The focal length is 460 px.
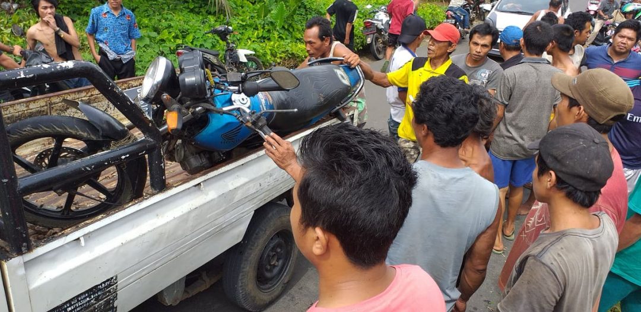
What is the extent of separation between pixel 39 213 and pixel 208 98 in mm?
982

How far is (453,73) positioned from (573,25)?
9.53ft

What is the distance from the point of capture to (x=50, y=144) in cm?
341

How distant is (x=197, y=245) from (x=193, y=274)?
59cm

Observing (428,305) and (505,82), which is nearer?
(428,305)

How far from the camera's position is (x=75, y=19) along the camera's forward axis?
750 cm

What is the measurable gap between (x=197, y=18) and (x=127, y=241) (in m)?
7.07

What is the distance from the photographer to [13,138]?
2232mm

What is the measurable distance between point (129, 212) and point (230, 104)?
0.88 metres

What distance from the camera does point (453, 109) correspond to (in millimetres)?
2020

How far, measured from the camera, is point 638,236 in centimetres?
229

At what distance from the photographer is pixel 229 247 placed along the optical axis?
275 cm

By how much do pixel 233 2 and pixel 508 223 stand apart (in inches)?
282

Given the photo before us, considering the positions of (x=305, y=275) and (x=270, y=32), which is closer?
(x=305, y=275)

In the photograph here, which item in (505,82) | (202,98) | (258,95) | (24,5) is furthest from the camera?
(24,5)

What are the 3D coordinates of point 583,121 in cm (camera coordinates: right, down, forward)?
(138, -18, 242)

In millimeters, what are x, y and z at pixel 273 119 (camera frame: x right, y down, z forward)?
(-306, -237, 2992)

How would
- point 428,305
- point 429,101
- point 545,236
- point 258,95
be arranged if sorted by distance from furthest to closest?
point 258,95, point 429,101, point 545,236, point 428,305

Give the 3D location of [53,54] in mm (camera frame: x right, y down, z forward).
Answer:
(-3063, -1159, 5277)

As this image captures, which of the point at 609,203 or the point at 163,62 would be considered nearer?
the point at 609,203

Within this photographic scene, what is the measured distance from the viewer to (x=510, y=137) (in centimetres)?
376

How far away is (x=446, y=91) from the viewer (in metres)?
2.08

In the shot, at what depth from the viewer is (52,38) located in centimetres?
523
